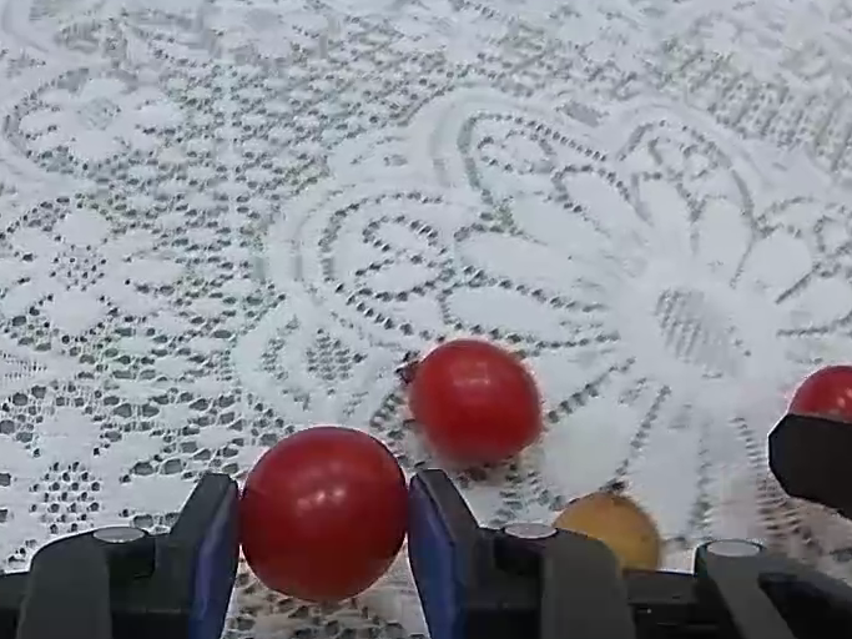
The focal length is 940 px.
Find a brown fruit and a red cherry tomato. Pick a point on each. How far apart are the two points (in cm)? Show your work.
Brown fruit: pixel (636, 529), depth ≈ 18.4 cm
Red cherry tomato: pixel (324, 507), depth ≈ 14.7 cm
Difference across the image ≈ 6.7 cm
Depth difference = 18.4 − 14.7 = 3.7 cm
Straight-line distance = √(difference across the image² + depth difference²) = √(6.7² + 3.7²) = 7.7 cm
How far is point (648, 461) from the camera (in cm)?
22.5
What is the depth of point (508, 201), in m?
0.297
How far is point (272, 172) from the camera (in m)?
0.294
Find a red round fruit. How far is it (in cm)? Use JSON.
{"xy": [851, 395], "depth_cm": 18.4}
